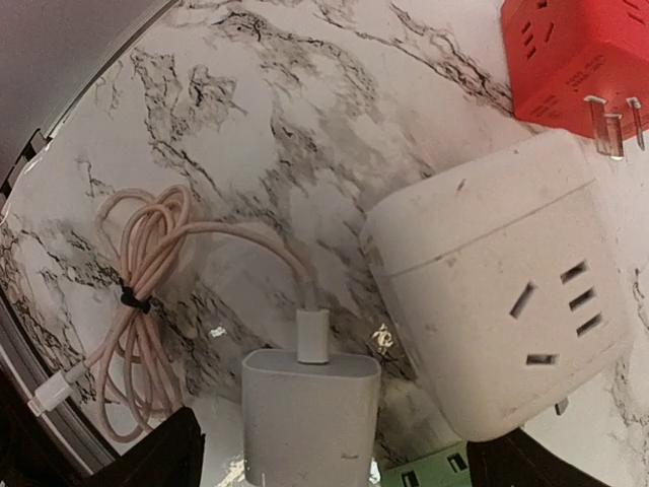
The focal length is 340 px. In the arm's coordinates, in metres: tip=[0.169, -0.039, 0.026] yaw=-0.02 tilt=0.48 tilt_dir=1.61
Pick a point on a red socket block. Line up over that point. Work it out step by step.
Red socket block: pixel (578, 53)
Going straight down, the gripper lands at: (334, 428)
Gap right in the image ≈ 0.074 m
Gap up in the image ≈ 0.107 m
Image right, in the arm's axes = (cos(yaw), sin(yaw)) = (cos(-0.02), sin(-0.02)) = (1.000, -0.020)
Image up, in the arm's axes = (-sin(yaw), cos(yaw)) = (0.020, 1.000)
Move = gap right · image right + gap up · image up = 0.074 · (1.000, -0.020) + 0.107 · (0.020, 1.000) = (0.076, 0.106) m
Goal = tip + move = (0.169, -0.039) + (0.076, 0.106) = (0.245, 0.067) m
Distance to move = √(0.076² + 0.106²) = 0.130 m
Lined up already (within 0.02 m)? 0.130 ≥ 0.02, so no
